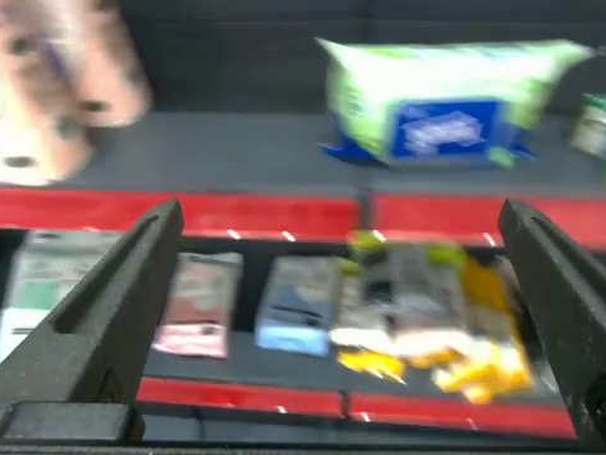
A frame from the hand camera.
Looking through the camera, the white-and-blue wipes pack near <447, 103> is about thirty-four centimetres away.
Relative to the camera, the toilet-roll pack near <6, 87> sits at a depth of thirty-three centimetres.
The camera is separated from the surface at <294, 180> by thirty-eight centimetres.
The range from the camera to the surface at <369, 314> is seventy-one centimetres.
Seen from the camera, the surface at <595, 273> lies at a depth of nine centimetres.
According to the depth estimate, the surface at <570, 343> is nine centimetres from the camera.
